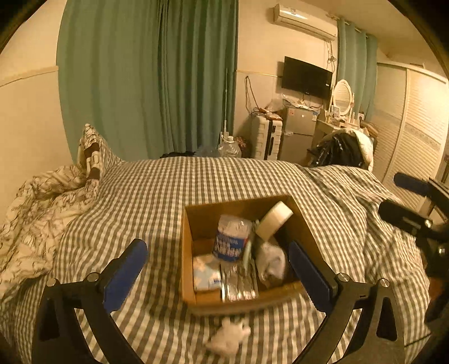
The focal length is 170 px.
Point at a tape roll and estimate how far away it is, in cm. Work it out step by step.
Pixel: (273, 220)
Opposite edges: (258, 236), (287, 205)
Apparent size = sqrt((287 - 258)**2 + (236 - 205)**2) = 42 px
Real size ~ 7.6 cm
Depth = focal length * real size / apparent size = 170 * 7.6 / 42 = 30.8 cm
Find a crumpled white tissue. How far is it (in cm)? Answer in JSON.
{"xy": [229, 334], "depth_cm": 20.4}
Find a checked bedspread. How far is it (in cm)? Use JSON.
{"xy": [157, 190], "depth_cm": 50.2}
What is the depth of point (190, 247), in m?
0.317
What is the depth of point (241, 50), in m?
1.529
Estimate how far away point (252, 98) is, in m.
1.858
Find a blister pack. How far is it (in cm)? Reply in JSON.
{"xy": [238, 284], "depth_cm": 28.8}
